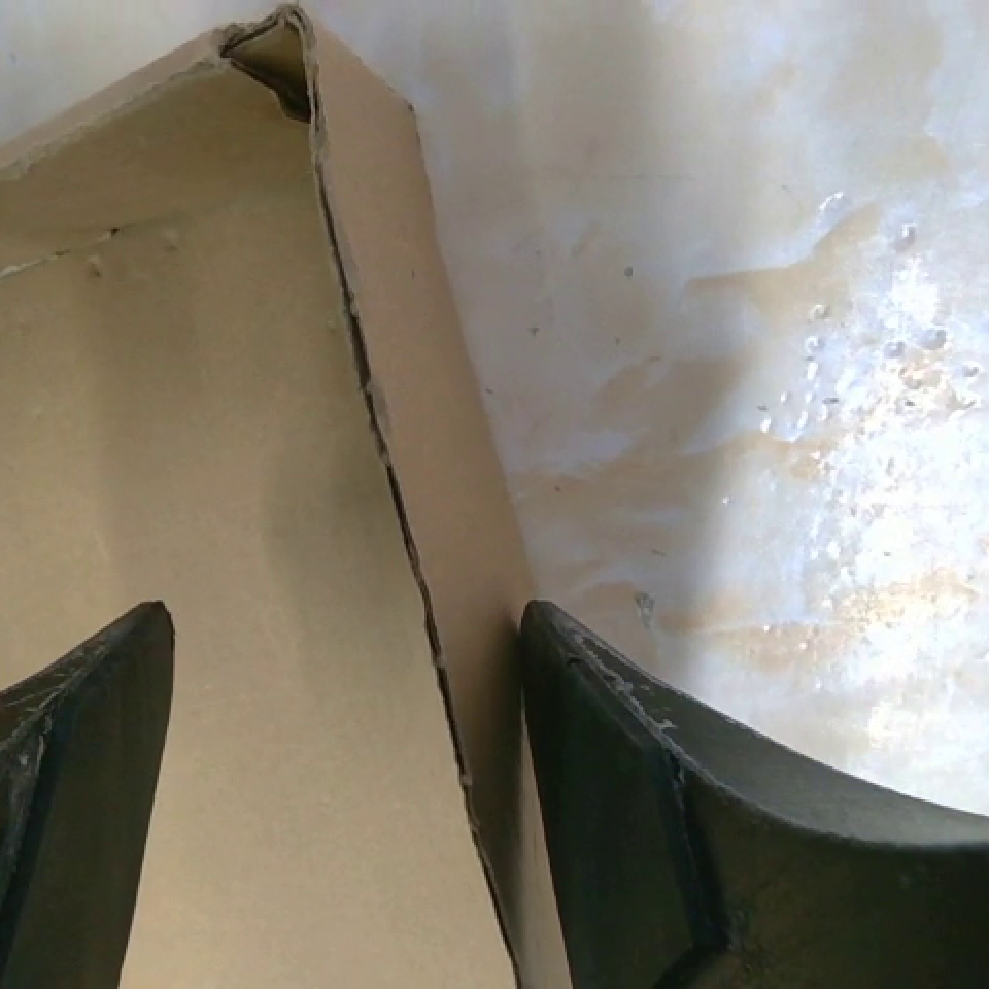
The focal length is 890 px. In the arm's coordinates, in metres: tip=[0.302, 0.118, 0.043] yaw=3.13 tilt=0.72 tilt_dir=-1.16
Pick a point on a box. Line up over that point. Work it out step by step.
Box: at (147, 406)
Where the gripper would land: (391, 581)
Error right in the picture ≈ -0.052 m
Error up in the picture ≈ 0.031 m
Picture right, in the arm's axes = (cos(yaw), sin(yaw)) = (cos(3.13), sin(3.13)) = (-1.000, 0.012)
Picture up, in the arm's axes = (-sin(yaw), cos(yaw)) = (-0.012, -1.000)
Move = error right × picture right + error up × picture up = -0.052 × (-1.000, 0.012) + 0.031 × (-0.012, -1.000) = (0.052, -0.032) m
New position = tip + move = (0.302, 0.118) + (0.052, -0.032) = (0.354, 0.086) m
Length of the move = √(0.052² + (-0.032)²) = 0.061 m
Already lined up (within 0.02 m)? 0.061 ≥ 0.02, so no
